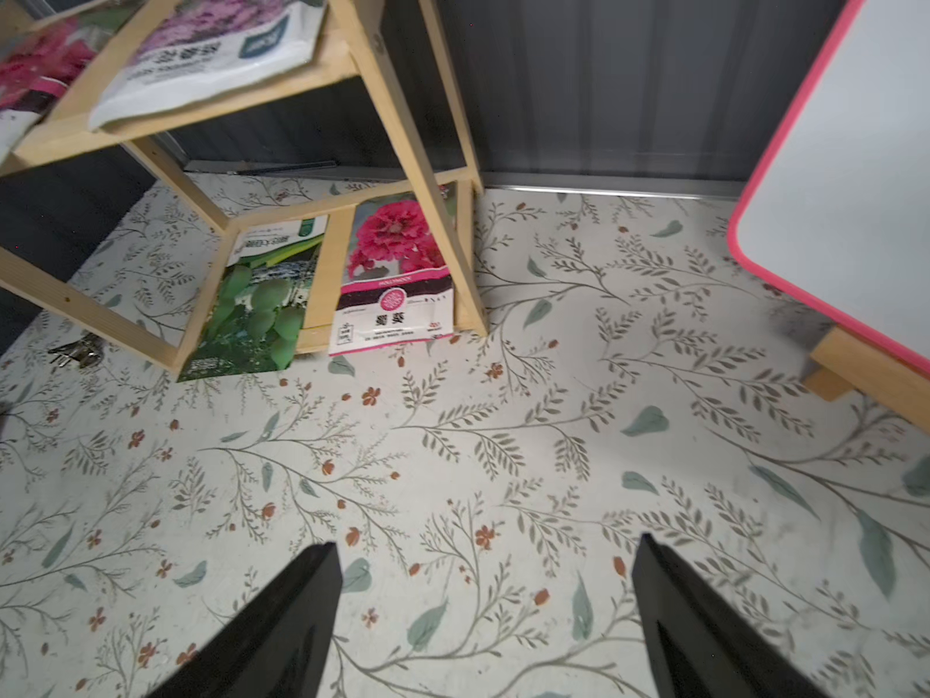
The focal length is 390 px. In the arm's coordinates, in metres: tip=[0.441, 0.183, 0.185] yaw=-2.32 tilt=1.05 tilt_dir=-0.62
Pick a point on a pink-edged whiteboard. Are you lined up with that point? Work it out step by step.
Pink-edged whiteboard: pixel (901, 214)
Where the gripper would land if it went straight down: (552, 594)
Gap right in the picture ≈ 0.190 m
Gap up in the picture ≈ 0.144 m
Picture right, in the arm's axes = (cos(yaw), sin(yaw)) = (cos(-2.32), sin(-2.32)) = (-0.681, -0.732)
Picture up, in the arm's axes = (-sin(yaw), cos(yaw)) = (0.732, -0.681)
Move = gap right · picture right + gap up · picture up = 0.190 · (-0.681, -0.732) + 0.144 · (0.732, -0.681) = (-0.024, -0.237) m
Target = tip + move = (0.441, 0.183) + (-0.024, -0.237) = (0.417, -0.054) m
Length of the move = √((-0.024)² + (-0.237)²) = 0.238 m
Lined up (within 0.02 m)? 0.238 ≥ 0.02, so no
